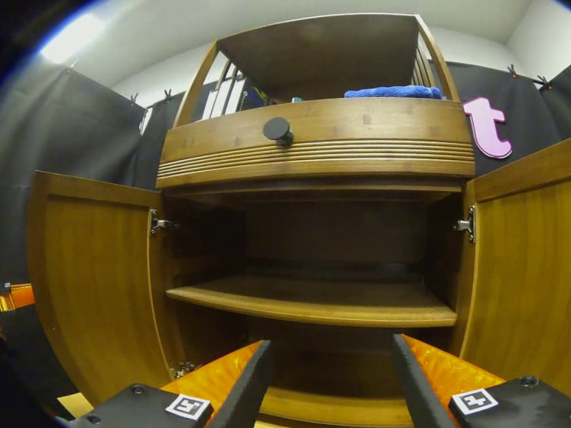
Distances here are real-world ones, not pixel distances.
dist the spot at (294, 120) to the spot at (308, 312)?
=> About 39.2 cm.
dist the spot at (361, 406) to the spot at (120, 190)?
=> About 76.5 cm.
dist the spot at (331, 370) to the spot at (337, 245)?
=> About 45.3 cm.
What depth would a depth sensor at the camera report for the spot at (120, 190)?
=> About 43.3 cm.
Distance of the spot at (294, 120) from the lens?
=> About 43.0 cm.
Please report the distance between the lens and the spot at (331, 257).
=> About 77.5 cm.
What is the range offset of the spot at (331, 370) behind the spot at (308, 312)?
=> About 19.2 cm.
